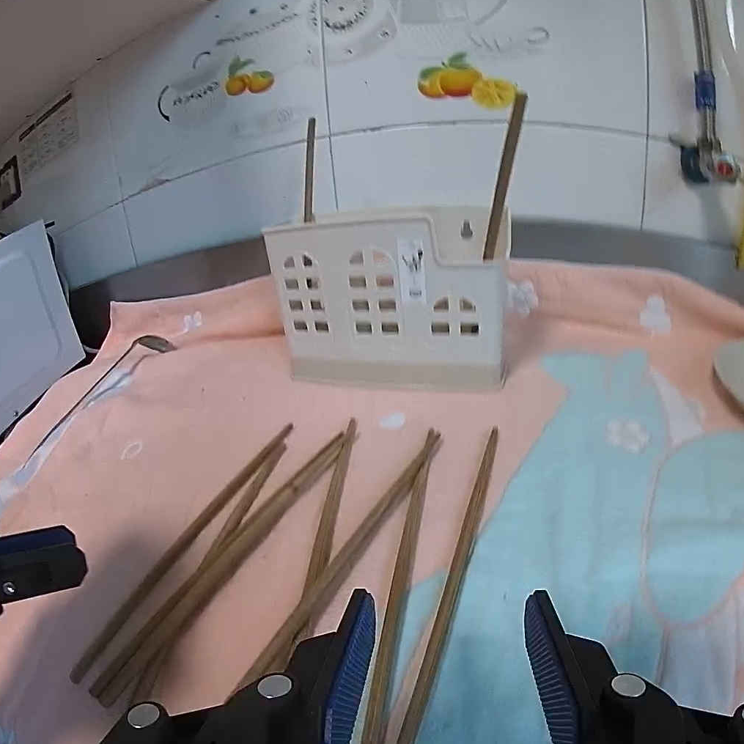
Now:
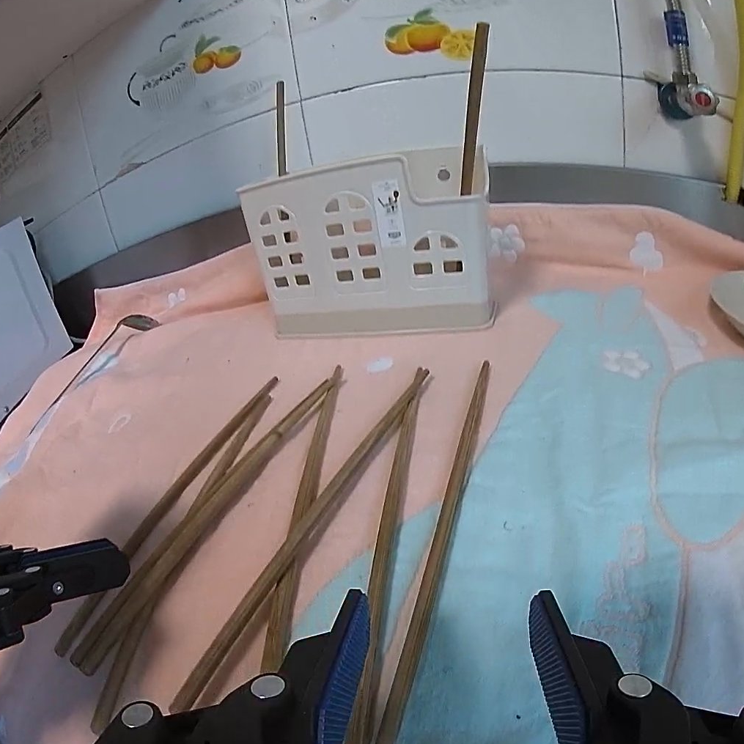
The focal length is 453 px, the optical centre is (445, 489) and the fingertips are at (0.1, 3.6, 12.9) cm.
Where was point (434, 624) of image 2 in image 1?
[437, 685]
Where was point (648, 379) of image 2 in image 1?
[647, 453]
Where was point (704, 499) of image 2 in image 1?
[689, 579]
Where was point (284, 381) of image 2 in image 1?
[298, 429]
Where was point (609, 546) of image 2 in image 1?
[598, 622]
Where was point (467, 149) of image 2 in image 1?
[494, 217]
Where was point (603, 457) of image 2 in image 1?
[599, 533]
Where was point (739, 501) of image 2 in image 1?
[721, 581]
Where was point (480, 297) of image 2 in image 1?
[493, 360]
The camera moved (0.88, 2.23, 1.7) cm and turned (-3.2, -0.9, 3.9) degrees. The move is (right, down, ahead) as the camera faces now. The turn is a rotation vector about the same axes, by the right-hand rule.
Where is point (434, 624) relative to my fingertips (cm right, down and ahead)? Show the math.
In image 1: (437, 685)
Lens distortion: too large to triangulate
Depth by eye ≈ 16.8 cm
Right of the camera ≈ -0.4 cm
Down from the camera ≈ 5.2 cm
From the fingertips = (right, down, depth) − fingertips = (-0.4, 5.2, 16.8) − (0.1, 3.6, 12.9) = (-0.5, 1.6, 3.9) cm
Between the fingers? no
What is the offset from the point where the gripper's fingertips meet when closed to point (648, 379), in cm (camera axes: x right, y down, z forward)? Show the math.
In image 1: (647, 453)
Lens distortion: too large to triangulate
Depth by eye ≈ 27.0 cm
Right of the camera ≈ 13.3 cm
Down from the camera ≈ -7.3 cm
From the fingertips = (right, down, depth) − fingertips = (13.3, -7.3, 27.0) − (0.1, 3.6, 12.9) = (13.2, -10.9, 14.1) cm
Between the fingers? no
